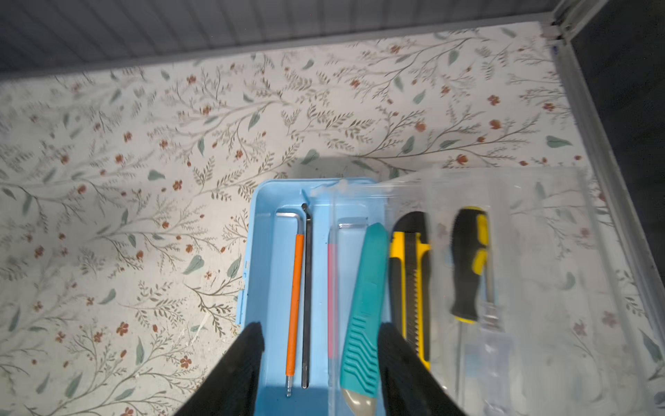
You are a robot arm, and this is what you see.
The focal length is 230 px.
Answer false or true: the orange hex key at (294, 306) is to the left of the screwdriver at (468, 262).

True.

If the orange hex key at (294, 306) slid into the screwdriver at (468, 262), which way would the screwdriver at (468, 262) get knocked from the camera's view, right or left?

Right.

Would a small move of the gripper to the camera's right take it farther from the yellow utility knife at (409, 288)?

No.

